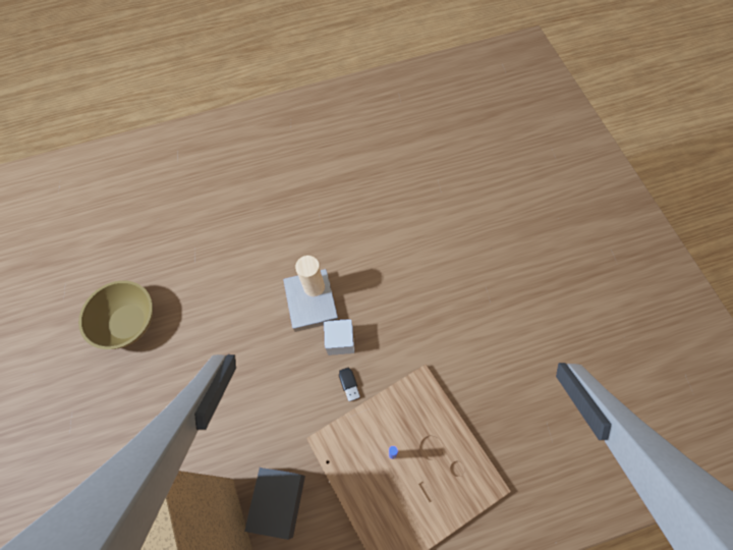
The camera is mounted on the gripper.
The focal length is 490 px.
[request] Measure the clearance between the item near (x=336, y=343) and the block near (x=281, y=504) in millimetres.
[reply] 124 millimetres
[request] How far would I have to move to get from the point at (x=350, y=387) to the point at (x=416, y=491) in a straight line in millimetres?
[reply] 120 millimetres
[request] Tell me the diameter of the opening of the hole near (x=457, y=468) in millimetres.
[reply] 15 millimetres
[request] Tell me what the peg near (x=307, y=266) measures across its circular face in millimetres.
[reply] 24 millimetres
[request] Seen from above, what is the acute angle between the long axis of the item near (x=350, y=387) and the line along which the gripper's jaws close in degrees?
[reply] 69 degrees
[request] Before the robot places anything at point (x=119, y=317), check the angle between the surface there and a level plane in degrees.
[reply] 0 degrees
